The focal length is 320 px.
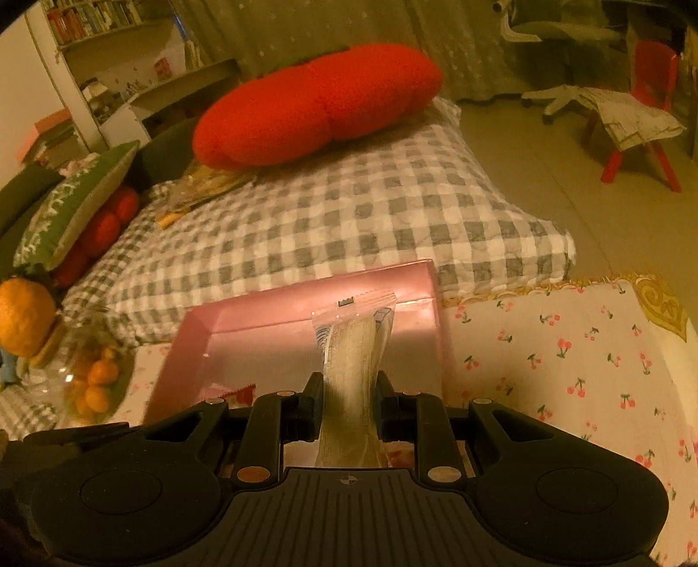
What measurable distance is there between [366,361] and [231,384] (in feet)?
0.666

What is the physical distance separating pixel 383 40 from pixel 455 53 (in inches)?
15.04

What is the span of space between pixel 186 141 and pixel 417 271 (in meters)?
0.727

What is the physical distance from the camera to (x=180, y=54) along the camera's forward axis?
1.362m

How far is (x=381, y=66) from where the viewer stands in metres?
0.304

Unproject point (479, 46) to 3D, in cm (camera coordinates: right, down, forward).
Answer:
(67.9, -133.7, 122.5)

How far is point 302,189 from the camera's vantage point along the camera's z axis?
342 millimetres

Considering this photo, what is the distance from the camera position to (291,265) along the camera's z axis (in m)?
0.297

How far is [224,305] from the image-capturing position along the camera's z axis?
30.8 centimetres

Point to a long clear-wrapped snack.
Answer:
(351, 371)

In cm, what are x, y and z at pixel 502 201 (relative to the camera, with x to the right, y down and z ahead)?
(14.3, -9.3, 27.3)

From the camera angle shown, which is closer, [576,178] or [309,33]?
[576,178]

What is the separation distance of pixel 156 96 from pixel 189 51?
782 millimetres

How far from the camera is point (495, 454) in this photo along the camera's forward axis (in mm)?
61

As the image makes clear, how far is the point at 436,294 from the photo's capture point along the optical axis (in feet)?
0.777

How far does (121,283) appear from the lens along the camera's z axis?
1.249 ft

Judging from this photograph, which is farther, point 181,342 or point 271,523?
point 181,342

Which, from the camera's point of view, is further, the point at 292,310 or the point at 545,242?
the point at 292,310
